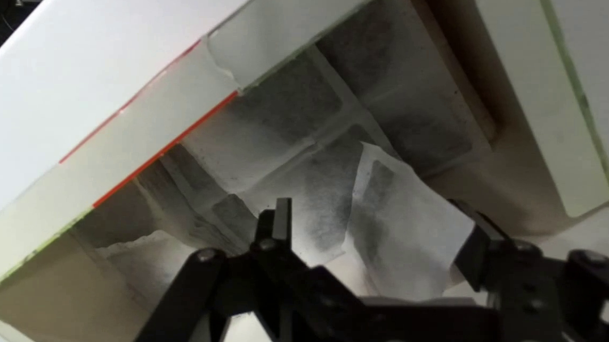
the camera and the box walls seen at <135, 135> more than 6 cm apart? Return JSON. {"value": true}
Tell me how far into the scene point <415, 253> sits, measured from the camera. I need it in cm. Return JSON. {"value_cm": 15.2}
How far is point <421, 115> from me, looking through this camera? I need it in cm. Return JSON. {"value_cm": 19.6}
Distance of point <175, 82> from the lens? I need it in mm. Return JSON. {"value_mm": 121}
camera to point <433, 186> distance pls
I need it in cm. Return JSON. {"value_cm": 21.6}
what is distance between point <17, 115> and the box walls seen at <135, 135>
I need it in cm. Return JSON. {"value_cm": 19.4}
